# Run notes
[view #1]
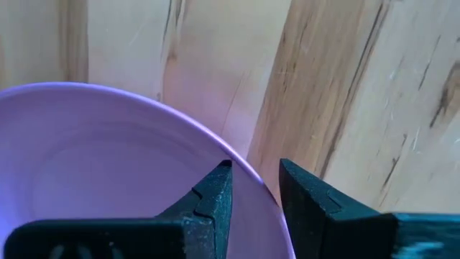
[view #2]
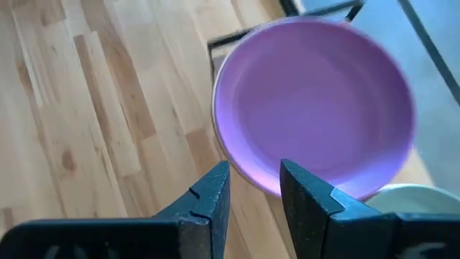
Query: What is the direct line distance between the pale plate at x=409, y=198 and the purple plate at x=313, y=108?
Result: About 14.3cm.
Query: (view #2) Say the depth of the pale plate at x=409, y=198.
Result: About 24.9cm.
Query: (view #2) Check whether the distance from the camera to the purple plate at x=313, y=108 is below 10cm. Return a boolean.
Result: False
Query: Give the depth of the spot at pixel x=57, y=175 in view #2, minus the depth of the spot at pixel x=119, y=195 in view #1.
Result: 24.7cm.
